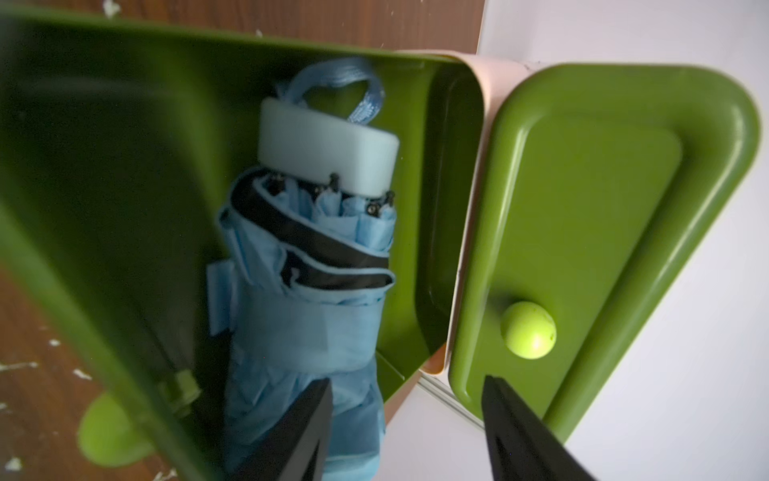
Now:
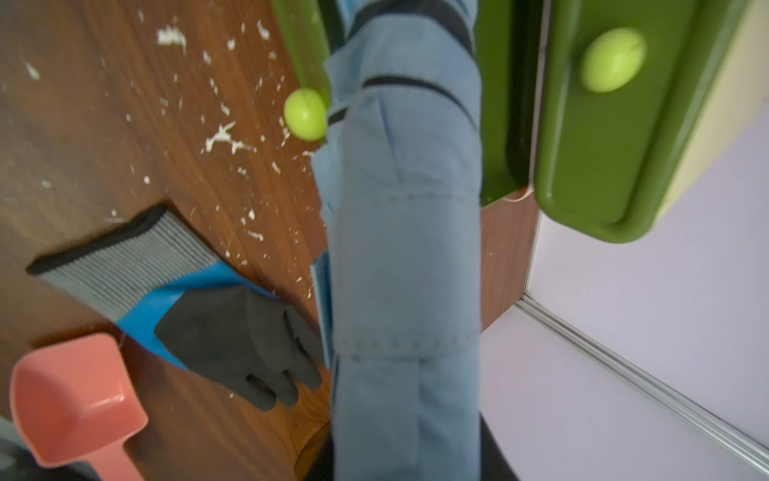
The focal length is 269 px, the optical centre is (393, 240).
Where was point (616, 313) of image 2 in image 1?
hidden
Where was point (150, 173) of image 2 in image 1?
out of view
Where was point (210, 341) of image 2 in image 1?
out of view
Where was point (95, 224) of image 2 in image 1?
out of view
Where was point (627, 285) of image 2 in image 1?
hidden
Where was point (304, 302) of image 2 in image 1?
out of view
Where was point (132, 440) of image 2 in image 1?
out of view
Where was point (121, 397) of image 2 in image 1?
out of view
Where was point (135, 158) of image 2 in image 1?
out of view
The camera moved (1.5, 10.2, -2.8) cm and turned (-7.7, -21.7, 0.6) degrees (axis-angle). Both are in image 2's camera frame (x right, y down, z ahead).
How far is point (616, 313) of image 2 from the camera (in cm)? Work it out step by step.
In image 1: hidden, so can't triangulate
Depth by eye ≈ 53.7 cm
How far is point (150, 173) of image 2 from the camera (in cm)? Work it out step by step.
In image 1: out of view, so can't triangulate
Depth by eye ≈ 19.3 cm
